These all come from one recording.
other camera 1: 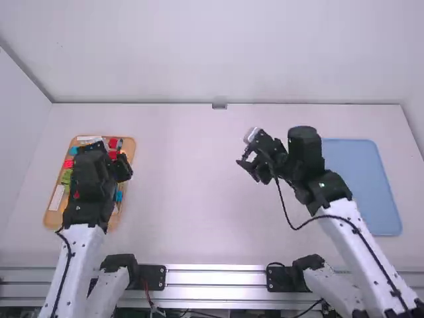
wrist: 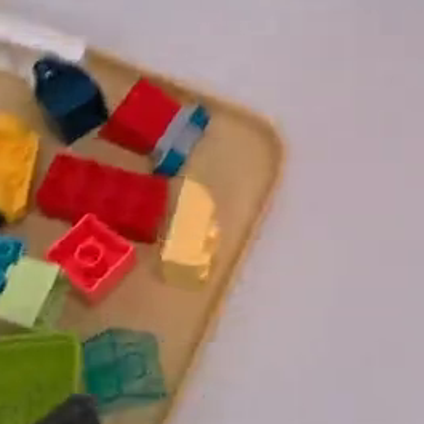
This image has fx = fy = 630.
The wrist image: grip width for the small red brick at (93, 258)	3.2 cm
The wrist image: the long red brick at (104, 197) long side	6.7 cm
